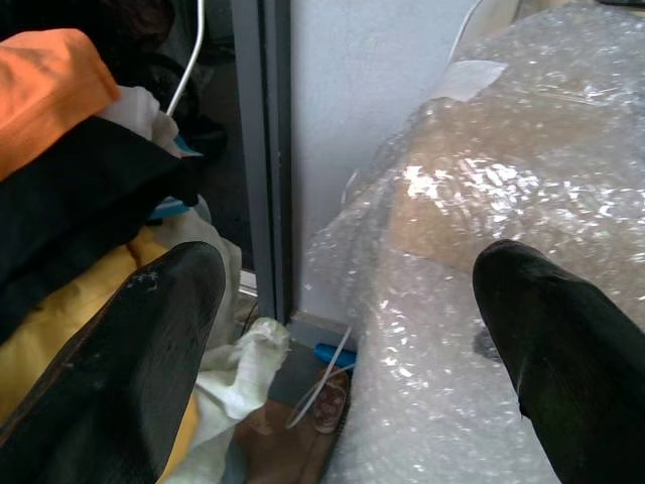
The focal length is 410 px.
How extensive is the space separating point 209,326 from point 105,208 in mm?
188

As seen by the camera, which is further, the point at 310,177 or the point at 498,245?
the point at 310,177

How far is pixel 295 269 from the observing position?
96.2 centimetres

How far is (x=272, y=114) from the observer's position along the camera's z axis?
0.754 m

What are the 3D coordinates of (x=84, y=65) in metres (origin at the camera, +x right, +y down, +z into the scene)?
(-0.161, -0.115, 0.265)

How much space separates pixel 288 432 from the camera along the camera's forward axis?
0.905 metres

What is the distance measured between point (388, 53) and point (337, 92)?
112mm

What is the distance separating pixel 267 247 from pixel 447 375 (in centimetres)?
72.4

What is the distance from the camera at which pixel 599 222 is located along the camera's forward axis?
14.6 centimetres

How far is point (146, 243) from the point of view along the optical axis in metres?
0.295

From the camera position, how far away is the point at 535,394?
0.078 meters

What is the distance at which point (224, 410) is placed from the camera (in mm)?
289

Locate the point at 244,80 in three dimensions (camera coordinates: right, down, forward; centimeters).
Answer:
(-14.9, -28.1, 71.3)

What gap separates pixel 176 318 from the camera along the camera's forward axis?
73mm

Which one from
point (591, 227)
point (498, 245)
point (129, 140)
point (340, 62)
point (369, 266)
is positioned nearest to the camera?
point (498, 245)

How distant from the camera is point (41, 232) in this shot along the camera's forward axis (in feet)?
0.749

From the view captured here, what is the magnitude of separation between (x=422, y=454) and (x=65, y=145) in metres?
0.273

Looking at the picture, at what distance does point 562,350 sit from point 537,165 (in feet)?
0.341

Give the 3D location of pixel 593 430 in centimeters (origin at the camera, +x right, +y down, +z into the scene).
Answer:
(4.0, 2.9, 6.3)

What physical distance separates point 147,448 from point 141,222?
228 millimetres

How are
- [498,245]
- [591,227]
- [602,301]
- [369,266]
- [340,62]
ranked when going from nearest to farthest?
1. [602,301]
2. [498,245]
3. [591,227]
4. [369,266]
5. [340,62]

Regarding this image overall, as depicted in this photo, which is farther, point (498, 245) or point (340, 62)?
point (340, 62)
